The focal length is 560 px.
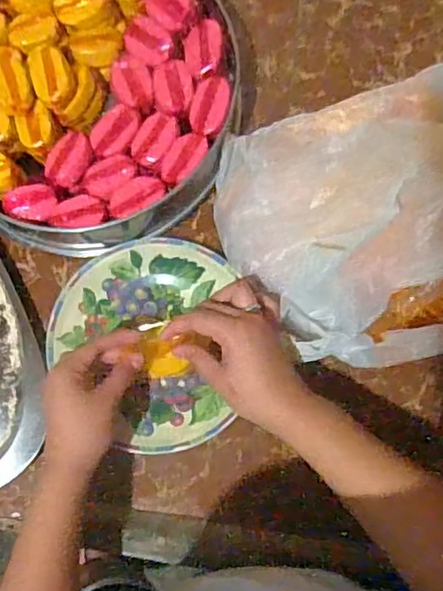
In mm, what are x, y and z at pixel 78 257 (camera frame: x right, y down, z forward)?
(-146, -36, 566)

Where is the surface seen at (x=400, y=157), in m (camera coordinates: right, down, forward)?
(0.131, -0.098, 0.467)

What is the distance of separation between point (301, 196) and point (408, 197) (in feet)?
0.28

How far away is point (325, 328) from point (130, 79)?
305 millimetres

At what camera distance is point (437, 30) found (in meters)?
0.62

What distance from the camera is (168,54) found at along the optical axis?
0.57 meters

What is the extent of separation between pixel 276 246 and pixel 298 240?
0.074 feet

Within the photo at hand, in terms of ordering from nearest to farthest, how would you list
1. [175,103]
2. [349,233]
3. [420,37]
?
[349,233] → [175,103] → [420,37]

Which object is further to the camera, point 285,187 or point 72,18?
point 72,18

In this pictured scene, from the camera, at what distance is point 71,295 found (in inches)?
21.52

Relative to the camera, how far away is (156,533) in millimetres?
479

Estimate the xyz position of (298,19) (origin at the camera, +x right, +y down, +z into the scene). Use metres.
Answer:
(0.071, -0.268, 0.630)

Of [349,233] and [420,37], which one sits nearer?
[349,233]

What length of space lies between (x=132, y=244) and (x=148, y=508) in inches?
10.12

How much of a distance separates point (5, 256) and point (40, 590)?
1.113ft

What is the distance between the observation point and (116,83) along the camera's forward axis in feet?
1.89

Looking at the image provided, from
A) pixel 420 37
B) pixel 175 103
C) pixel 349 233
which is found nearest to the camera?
pixel 349 233

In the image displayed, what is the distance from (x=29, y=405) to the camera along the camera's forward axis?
0.52m

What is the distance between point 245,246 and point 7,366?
10.32 inches

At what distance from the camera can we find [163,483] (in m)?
0.51

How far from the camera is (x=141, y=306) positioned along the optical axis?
0.55 metres

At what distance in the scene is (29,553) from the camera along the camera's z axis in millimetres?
377

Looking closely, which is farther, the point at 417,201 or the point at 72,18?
the point at 72,18
